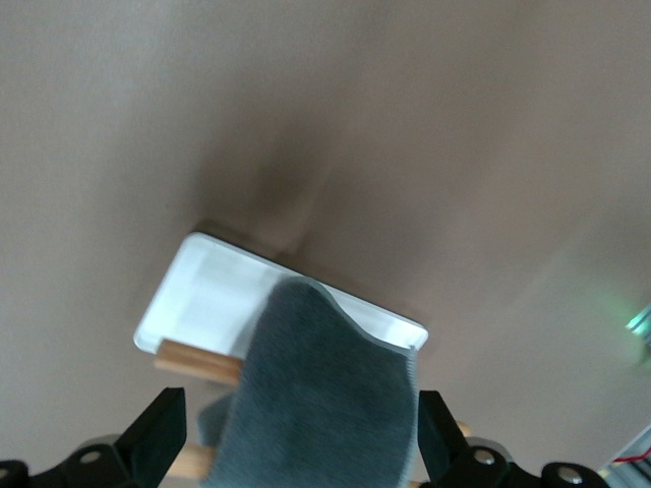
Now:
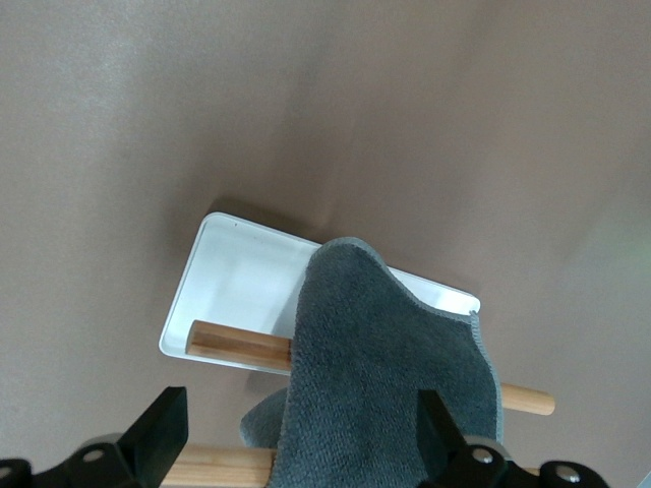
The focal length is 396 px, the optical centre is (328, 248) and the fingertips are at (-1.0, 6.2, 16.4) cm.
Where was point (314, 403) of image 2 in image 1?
[252, 418]
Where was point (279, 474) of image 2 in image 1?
[217, 472]
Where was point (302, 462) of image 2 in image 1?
[237, 465]
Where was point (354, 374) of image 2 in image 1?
[290, 396]
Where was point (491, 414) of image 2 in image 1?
[406, 437]
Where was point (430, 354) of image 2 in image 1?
[361, 382]
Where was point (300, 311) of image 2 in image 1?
[253, 338]
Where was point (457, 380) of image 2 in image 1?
[381, 407]
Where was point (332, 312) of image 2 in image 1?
[278, 342]
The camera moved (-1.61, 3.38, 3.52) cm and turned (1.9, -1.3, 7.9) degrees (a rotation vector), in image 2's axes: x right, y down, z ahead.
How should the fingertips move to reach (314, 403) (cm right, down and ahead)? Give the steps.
Match in image 1: (252, 418)
Lens distortion: small
Without the rotation = (252, 418) rotated by (-1.9, 1.3, -7.9) degrees = (285, 442)
Disparity in y = 442 - 403 = 39 px
Pixels from centre = 442 - 248 = 194 px
Depth = (focal length · move down - pixels from centre · move ahead) / disparity = (396 · 3.38 - 194 · 3.52) / 39 = (1338.48 - 682.88) / 39 = 655.6 / 39 = 16.8 cm
Right of the camera = (x - centre x) · depth / focal length = (314 - 328) · 16.8 / 396 = -0.6 cm
Down from the camera = (y - centre y) · depth / focal length = (403 - 248) · 16.8 / 396 = 6.6 cm
From the fingertips = (right, down, depth) - fingertips = (-0.6, 6.6, 16.8) - (-1.0, 6.2, 16.4) = (0.4, 0.4, 0.4) cm
Between the fingers? yes
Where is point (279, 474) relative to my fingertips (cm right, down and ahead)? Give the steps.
Match in image 1: (217, 472)
Lens distortion: small, but the point shifts too little to triangulate reliably
Depth by eye ≈ 16.1 cm
Right of the camera = (x - centre x) · depth / focal length = (279 - 328) · 16.1 / 396 = -2.0 cm
Down from the camera = (y - centre y) · depth / focal length = (474 - 248) · 16.1 / 396 = 9.2 cm
From the fingertips = (right, down, depth) - fingertips = (-2.0, 9.2, 16.1) - (-1.0, 6.2, 16.4) = (-1.0, 3.0, -0.3) cm
Between the fingers? no
